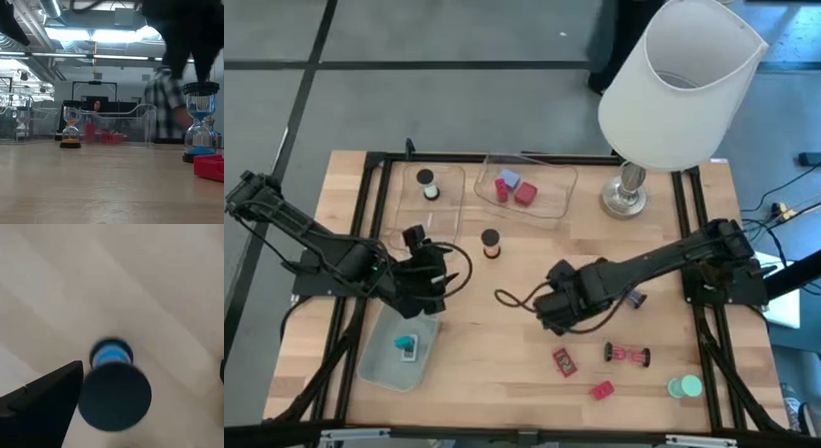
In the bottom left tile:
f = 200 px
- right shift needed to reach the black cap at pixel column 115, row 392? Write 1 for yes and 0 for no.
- 0
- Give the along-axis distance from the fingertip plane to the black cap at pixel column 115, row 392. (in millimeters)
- about 11 mm
